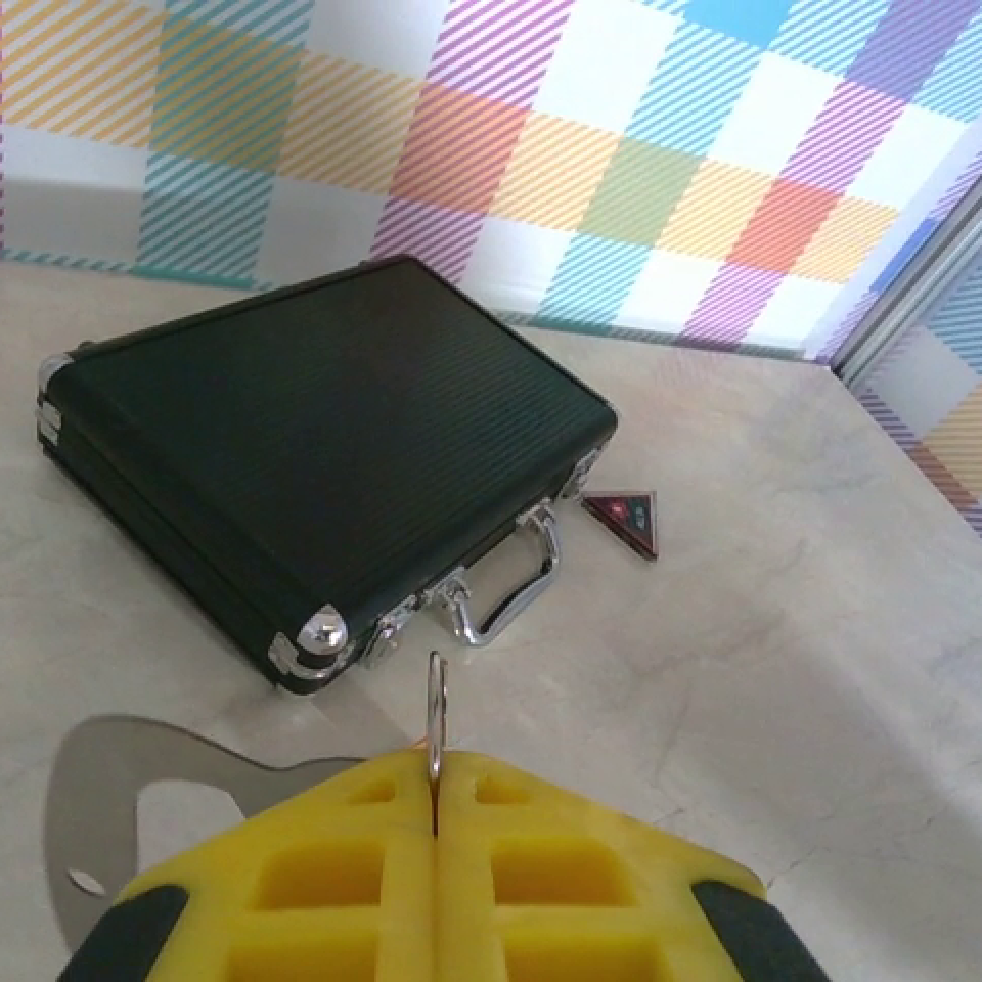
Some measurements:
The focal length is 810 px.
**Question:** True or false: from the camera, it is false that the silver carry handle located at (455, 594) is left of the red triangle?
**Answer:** False.

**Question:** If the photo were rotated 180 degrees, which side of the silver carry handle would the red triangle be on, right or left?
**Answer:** Left.

